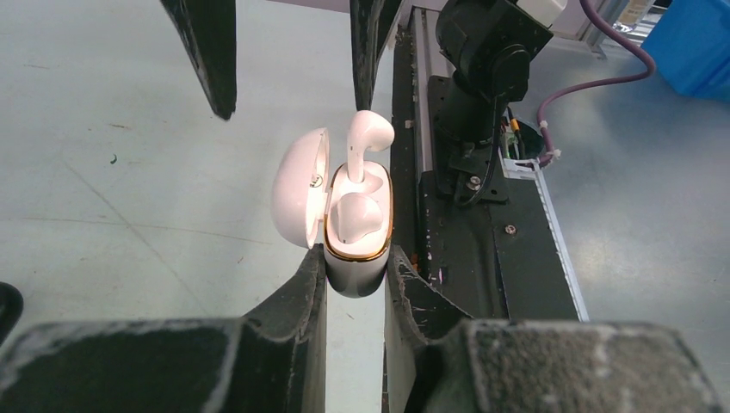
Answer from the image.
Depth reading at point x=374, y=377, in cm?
24.5 cm.
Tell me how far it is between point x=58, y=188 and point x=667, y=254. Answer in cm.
54.2 cm.
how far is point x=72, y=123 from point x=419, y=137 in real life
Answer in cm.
34.4 cm.
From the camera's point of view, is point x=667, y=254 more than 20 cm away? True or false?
True.
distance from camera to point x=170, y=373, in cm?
3.2 cm.
